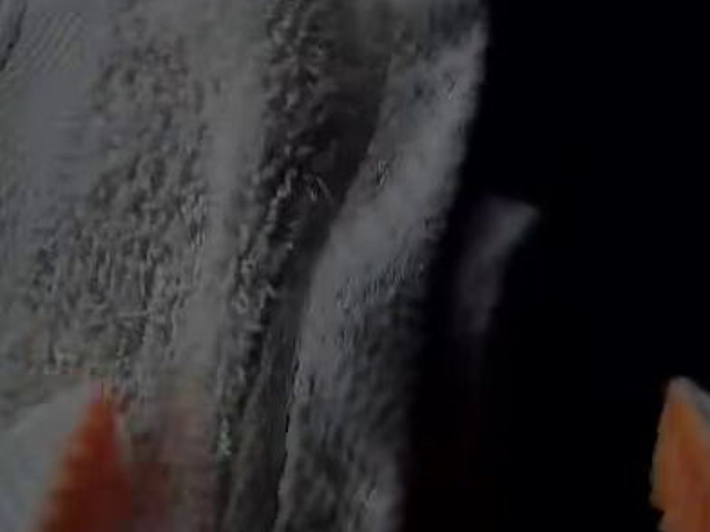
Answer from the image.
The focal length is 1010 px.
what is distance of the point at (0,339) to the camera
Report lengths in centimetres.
12.9 cm
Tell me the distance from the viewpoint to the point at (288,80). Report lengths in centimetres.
11.9 cm
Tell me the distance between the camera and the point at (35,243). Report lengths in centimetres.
13.0 cm
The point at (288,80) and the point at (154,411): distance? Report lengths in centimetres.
4.3 cm
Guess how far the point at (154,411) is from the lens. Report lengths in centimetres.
11.9 cm
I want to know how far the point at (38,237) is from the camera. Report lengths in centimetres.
13.0 cm
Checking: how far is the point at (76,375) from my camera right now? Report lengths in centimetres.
12.4 cm
